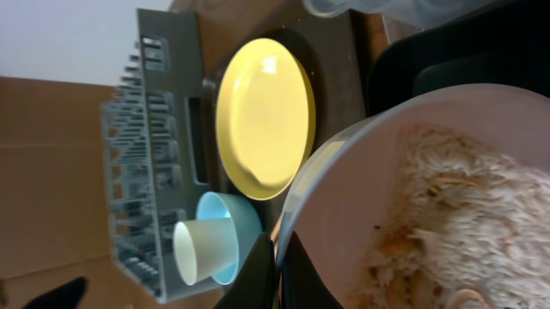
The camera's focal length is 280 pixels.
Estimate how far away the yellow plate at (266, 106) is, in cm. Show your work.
Actual size: about 17.9 cm
Opposite edges: (265, 39), (265, 199)
Size in the image = 199 - 39 = 160 px
Distance = focal length * actual size / size in the image = 280 * 17.9 / 160 = 31.3 cm
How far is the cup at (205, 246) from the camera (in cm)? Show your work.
Actual size: about 6.5 cm
Opposite edges: (202, 220), (210, 275)
Size in the image = sqrt((210 - 202)^2 + (275 - 220)^2) = 56 px
Distance = focal length * actual size / size in the image = 280 * 6.5 / 56 = 32.5 cm
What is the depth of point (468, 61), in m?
0.169
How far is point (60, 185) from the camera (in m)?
0.881
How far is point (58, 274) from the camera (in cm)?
86.4
